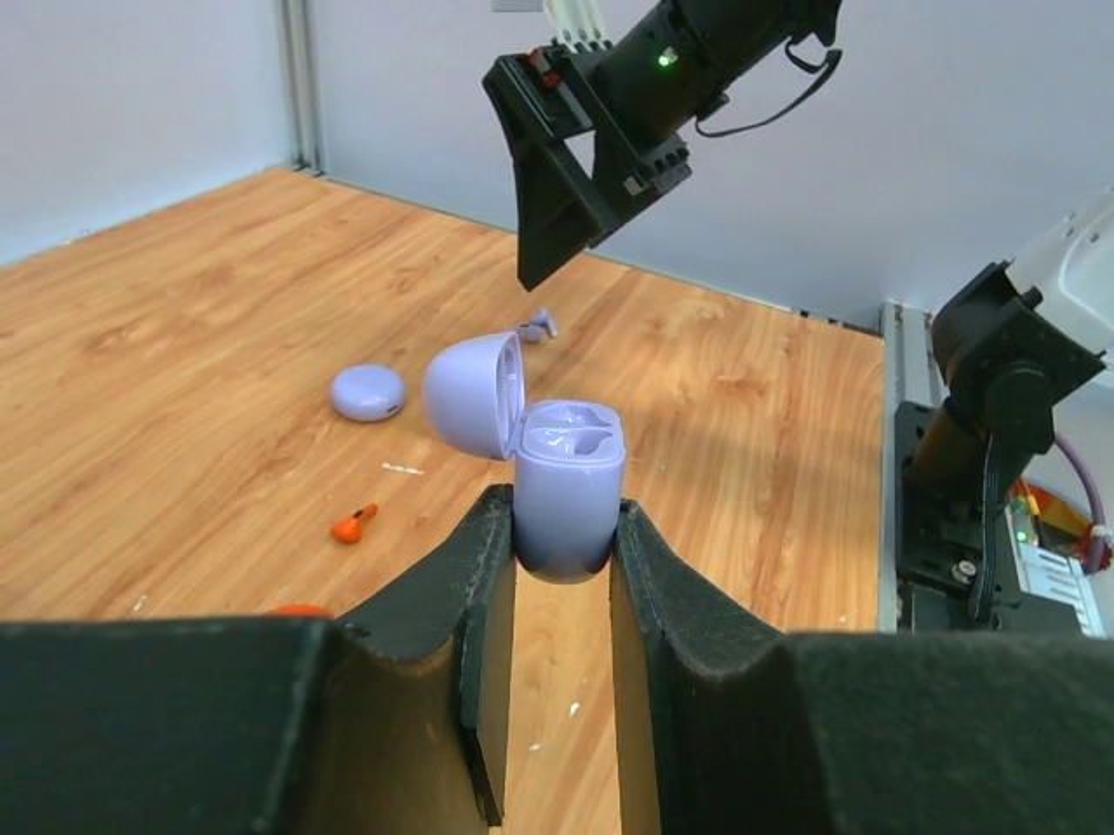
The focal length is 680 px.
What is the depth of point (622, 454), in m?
0.122
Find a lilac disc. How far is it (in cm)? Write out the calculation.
Pixel: (369, 392)
Edges: (331, 394), (404, 394)
Apparent size = 404 - 331 = 73 px
Real size: about 4.8 cm
Distance from the camera = focal length * real size / apparent size = 680 * 4.8 / 73 = 44.7 cm
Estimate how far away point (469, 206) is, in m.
0.847
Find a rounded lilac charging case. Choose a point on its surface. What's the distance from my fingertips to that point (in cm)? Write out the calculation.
Where the fingertips would meet: at (564, 508), depth: about 14.9 cm
Rounded lilac charging case: at (566, 447), depth: about 12.4 cm
Ahead = object depth - fingertip depth = 12.4 - 14.9 = -2.5 cm
Right of the fingertips: about 0.1 cm
Down from the fingertips: about -1.4 cm
Distance = sqrt(ahead^2 + right^2 + down^2) = sqrt((-2.5)^2 + 0.1^2 + (-1.4)^2) = 2.9 cm
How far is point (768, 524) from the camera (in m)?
0.431
